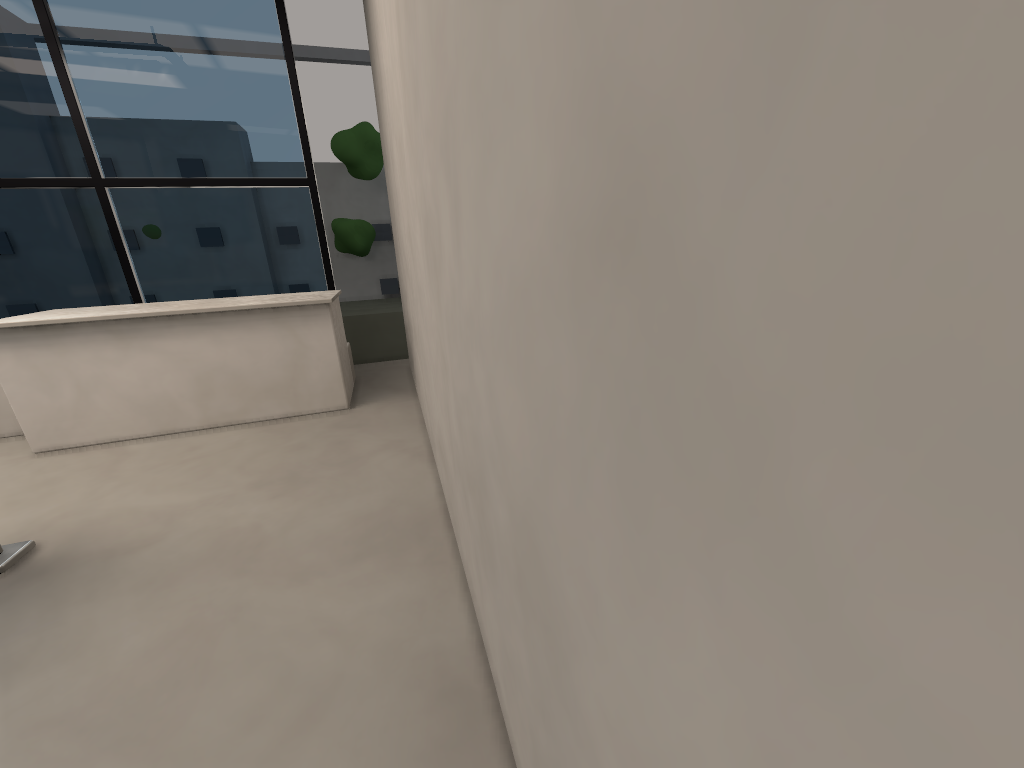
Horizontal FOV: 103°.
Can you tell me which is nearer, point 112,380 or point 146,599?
point 146,599

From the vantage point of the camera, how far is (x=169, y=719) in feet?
2.997

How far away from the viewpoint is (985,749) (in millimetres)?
96

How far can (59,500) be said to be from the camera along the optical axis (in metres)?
1.794

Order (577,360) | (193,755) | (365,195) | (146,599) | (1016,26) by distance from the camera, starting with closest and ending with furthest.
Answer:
(1016,26) → (577,360) → (193,755) → (146,599) → (365,195)

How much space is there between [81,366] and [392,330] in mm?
2032

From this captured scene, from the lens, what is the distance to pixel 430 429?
2.011 m

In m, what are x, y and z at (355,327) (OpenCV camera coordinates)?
(-1.411, -0.509, 3.675)

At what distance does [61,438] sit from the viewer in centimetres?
226.3

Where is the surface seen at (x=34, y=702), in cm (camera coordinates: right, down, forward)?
(-112.8, 75.2, 96.3)

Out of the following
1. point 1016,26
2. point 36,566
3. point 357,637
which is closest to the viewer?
point 1016,26

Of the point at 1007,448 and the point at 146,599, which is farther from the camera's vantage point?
the point at 146,599

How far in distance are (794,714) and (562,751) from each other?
0.431m

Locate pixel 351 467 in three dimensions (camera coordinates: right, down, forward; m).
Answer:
(-0.770, 0.401, 1.956)

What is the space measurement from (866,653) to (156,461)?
2.796m

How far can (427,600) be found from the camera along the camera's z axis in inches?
46.95

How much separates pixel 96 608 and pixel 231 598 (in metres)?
0.395

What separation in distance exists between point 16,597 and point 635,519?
2.012m

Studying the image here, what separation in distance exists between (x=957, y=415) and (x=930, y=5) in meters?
0.090

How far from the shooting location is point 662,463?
204 mm

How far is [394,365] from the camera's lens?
3684 mm

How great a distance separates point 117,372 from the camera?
2.250 meters

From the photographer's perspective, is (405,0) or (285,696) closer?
(405,0)
